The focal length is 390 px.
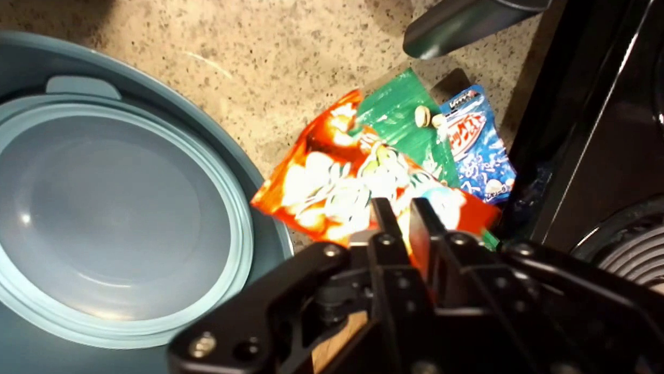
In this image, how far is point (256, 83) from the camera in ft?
1.09

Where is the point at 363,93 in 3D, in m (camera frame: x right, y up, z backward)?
(0.028, 0.082, -0.344)

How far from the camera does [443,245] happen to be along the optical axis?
13.0 centimetres

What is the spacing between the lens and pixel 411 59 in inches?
13.32

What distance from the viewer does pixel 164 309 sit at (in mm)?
348

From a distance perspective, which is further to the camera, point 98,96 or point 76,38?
point 76,38

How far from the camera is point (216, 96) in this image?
1.087 ft

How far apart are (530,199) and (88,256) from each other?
0.40 metres

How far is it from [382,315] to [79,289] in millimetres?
357

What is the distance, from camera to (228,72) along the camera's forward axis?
0.33 meters

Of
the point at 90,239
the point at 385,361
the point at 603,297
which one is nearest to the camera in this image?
the point at 385,361

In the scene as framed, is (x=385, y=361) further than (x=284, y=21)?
No

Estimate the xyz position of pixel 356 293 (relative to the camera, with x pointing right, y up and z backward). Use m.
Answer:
(0.008, -0.033, -0.123)

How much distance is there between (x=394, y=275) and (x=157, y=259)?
1.037ft

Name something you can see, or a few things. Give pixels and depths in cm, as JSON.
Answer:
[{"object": "speckled counter", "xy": [260, 57], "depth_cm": 32.5}, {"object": "green packet", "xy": [397, 119], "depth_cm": 33.1}, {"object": "blue packet", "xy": [479, 146], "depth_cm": 35.2}]

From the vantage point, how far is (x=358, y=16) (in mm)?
323

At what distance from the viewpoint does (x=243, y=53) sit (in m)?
0.32

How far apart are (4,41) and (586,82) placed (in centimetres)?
38.8
